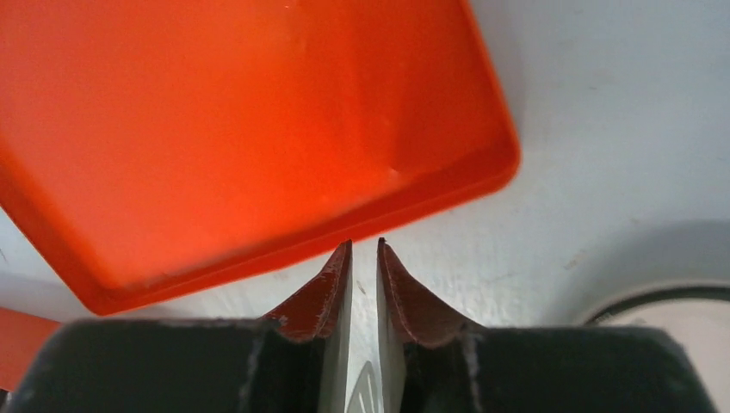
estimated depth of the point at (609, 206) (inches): 6
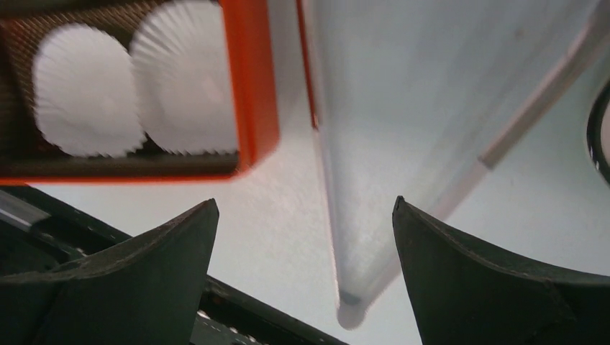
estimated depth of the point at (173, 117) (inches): 8
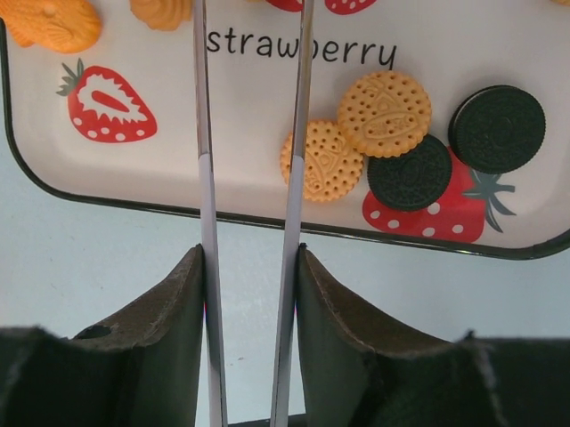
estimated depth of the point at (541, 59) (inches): 8
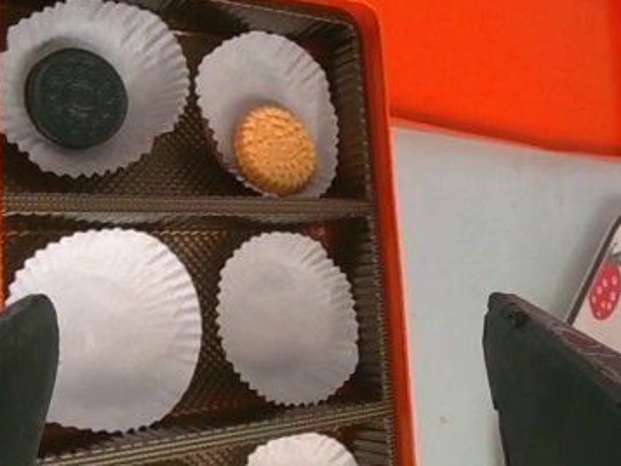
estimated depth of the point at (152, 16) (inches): 14
